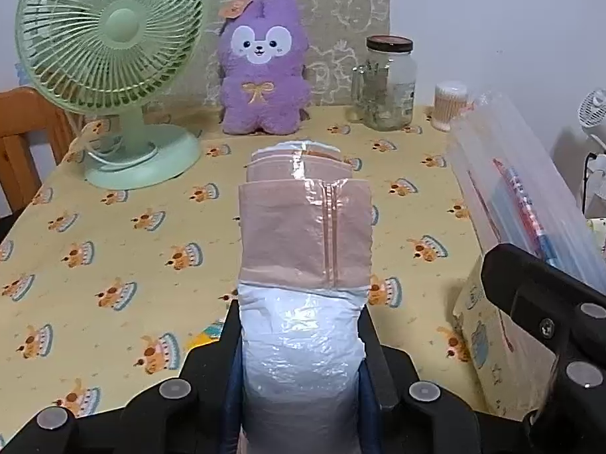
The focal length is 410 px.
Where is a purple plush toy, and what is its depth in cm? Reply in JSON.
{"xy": [262, 47], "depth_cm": 56.1}
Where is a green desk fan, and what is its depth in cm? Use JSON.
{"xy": [111, 10], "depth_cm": 33.6}
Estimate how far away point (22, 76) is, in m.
0.599
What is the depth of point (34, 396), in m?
0.239
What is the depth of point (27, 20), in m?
0.306
